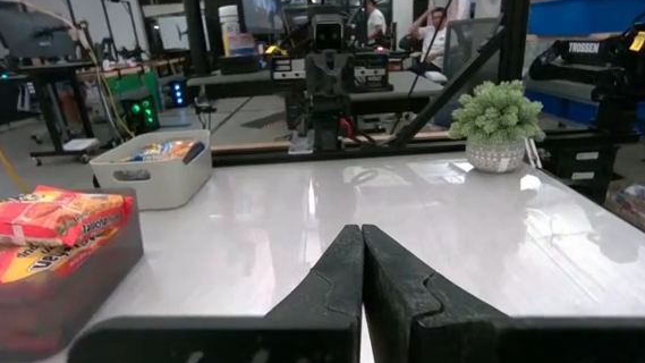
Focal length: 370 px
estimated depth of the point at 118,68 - 415 centimeters.
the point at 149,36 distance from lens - 430 centimeters.
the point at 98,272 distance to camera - 36 centimeters.
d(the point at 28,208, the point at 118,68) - 450 centimeters.
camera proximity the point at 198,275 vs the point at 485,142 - The point at 198,275.
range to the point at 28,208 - 34 centimeters.
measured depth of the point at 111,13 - 402 centimeters.
